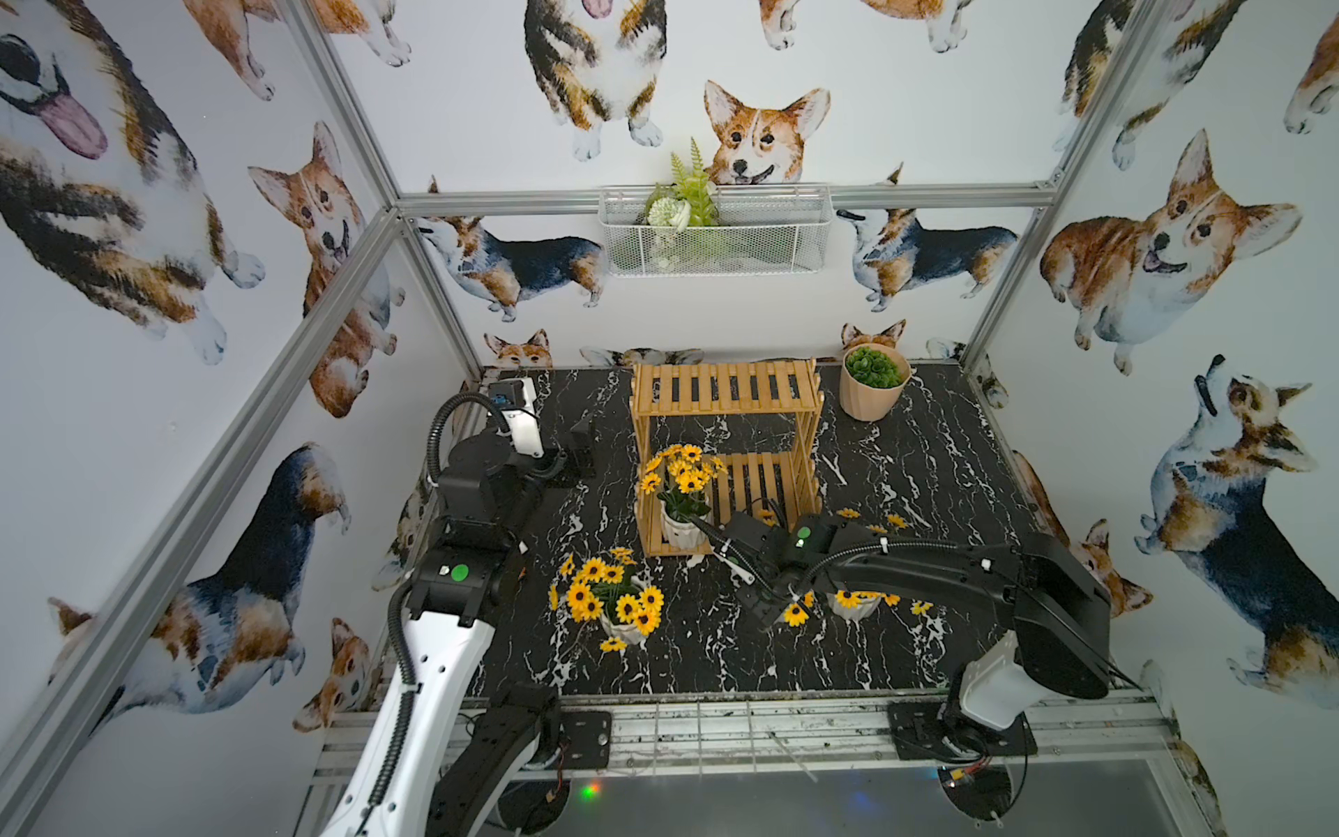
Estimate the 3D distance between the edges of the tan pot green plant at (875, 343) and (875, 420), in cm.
16.6
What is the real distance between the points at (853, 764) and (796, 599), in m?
0.352
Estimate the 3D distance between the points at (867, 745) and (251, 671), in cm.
81.3
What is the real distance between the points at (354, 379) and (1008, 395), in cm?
128.1
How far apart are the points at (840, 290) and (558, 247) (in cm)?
59.8
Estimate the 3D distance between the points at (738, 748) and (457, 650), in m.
0.488
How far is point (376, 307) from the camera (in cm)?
89.5
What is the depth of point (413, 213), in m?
0.952
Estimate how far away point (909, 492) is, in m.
1.018
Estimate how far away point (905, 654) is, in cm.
83.4
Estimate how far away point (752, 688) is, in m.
0.803
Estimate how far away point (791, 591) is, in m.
0.578
